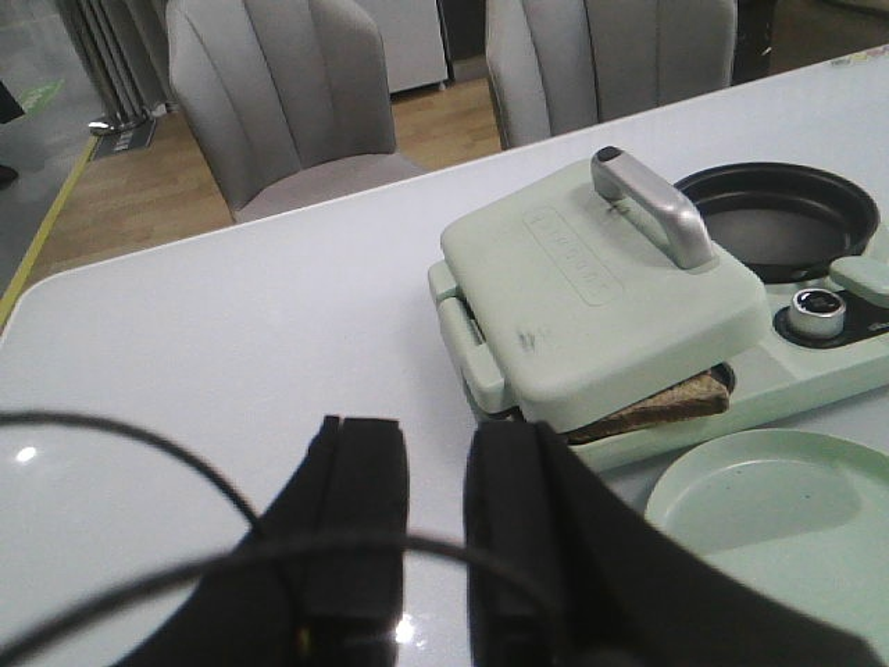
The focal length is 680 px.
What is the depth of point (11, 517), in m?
0.536
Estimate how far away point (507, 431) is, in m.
0.110
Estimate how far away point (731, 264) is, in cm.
42.5
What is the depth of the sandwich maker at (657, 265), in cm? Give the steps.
Actual size ≈ 20.9 cm
Edge pixels: (625, 152), (707, 440)
Size in pixels = √((707 - 625)² + (440 - 152)²) = 299 px
Depth = focal length × actual size / size in pixels = 680 × 20.9 / 299 = 47.5 cm
